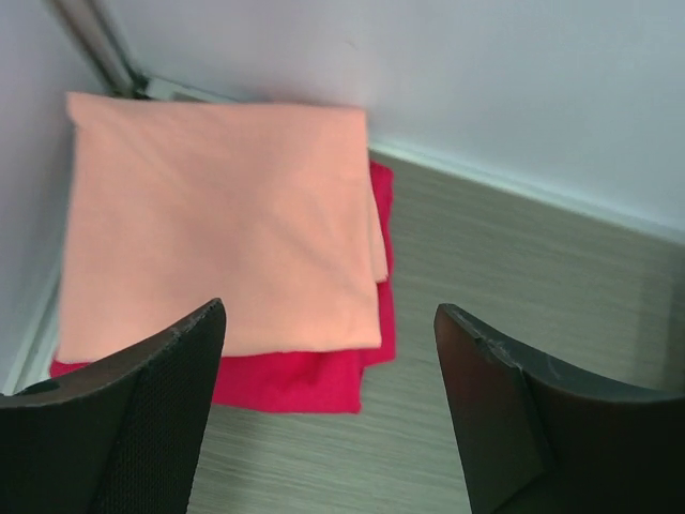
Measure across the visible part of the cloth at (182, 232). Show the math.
Actual span ≈ 24.8 cm
Edge pixels: (68, 227), (383, 242)
Span in pixels = √((383 − 68)² + (242 − 227)²) = 315 px
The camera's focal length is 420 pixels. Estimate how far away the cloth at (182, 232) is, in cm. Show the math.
Depth = focal length × actual span ÷ span in pixels = 420 × 24.8 ÷ 315 = 33.1 cm
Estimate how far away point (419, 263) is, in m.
0.40
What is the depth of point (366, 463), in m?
0.36
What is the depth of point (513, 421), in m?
0.09
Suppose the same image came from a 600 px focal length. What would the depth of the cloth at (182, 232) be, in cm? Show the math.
Depth = focal length × actual span ÷ span in pixels = 600 × 24.8 ÷ 315 = 47.2 cm
